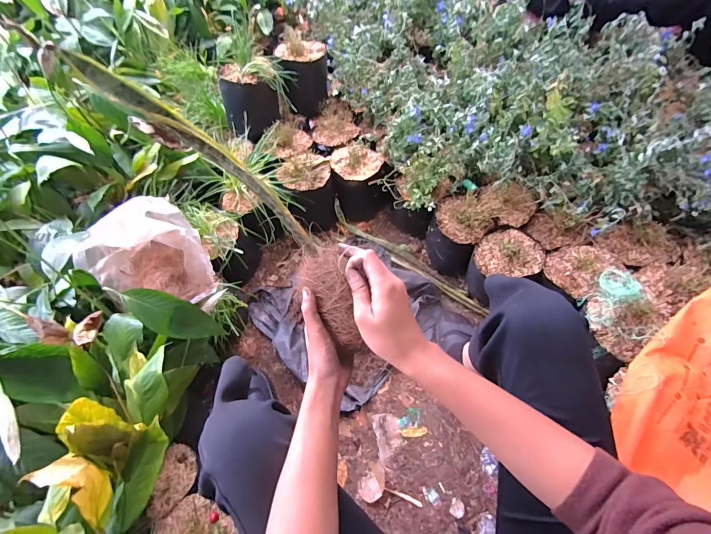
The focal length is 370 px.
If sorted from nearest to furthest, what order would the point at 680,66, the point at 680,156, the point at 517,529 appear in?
the point at 517,529, the point at 680,156, the point at 680,66

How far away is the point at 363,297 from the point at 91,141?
87.4cm

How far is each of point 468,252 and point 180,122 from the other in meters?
0.697

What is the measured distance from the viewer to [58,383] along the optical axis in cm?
60.8

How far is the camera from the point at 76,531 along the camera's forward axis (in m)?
0.463

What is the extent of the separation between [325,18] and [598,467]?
136.9cm

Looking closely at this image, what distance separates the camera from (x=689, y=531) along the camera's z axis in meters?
0.249

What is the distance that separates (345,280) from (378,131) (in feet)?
2.727

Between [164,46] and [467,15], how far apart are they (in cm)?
99.5

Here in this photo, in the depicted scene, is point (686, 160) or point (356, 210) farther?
point (356, 210)

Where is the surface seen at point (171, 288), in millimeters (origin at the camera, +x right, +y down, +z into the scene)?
(-344, 39, 682)

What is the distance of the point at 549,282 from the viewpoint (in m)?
0.785

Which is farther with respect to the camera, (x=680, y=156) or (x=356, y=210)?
(x=356, y=210)

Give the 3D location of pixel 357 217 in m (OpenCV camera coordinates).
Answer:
(0.005, -0.156, 1.157)

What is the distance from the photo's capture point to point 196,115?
1.099 metres

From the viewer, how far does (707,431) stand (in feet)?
1.753

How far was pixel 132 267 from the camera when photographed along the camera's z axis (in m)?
0.752

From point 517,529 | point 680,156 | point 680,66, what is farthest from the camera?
point 680,66

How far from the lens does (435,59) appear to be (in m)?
1.205

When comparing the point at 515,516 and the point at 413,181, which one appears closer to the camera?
the point at 515,516

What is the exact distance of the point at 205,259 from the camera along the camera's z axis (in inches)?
27.24

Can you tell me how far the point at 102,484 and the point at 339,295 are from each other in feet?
1.524

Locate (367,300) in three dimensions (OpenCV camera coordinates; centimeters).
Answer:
(1.2, 3.4, 37.8)
